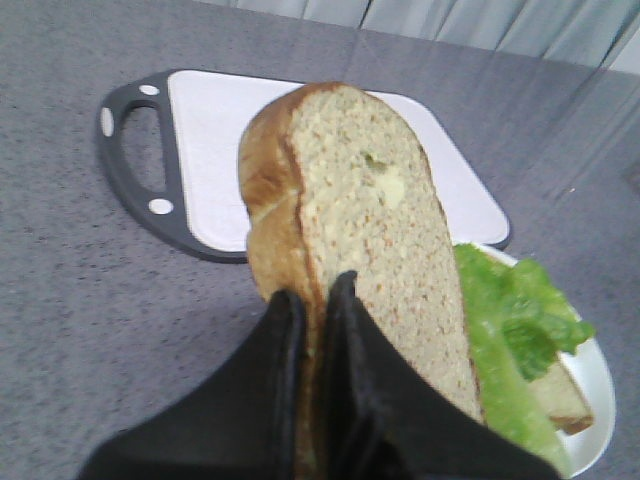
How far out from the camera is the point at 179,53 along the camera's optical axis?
51.6cm

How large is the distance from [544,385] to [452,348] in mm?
193

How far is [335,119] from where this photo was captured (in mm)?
137

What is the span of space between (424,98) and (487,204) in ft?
0.664

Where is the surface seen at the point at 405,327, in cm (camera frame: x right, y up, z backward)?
(2.5, -3.2, -14.5)

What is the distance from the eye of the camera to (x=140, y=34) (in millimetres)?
520

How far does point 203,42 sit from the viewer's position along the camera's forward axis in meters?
0.550

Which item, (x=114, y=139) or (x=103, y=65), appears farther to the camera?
(x=103, y=65)

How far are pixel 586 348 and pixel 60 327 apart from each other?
354mm

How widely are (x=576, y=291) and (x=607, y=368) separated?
76 mm

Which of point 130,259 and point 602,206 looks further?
point 602,206

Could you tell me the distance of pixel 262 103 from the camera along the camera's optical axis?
0.485 meters

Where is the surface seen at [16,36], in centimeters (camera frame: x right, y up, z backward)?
(-27.7, 16.5, -45.0)

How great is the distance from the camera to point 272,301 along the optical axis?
0.370ft

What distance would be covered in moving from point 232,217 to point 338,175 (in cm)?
24.1

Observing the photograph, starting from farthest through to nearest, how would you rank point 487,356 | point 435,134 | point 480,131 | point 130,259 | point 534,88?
point 534,88 → point 480,131 → point 435,134 → point 130,259 → point 487,356

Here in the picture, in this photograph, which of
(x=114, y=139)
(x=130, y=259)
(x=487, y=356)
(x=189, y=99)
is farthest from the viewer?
(x=189, y=99)

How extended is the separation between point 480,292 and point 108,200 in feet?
0.870

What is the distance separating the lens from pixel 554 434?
0.863 ft

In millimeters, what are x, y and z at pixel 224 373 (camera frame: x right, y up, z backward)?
(-16, -26, -81)

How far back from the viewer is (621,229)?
542mm

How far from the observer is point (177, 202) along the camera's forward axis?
1.166ft
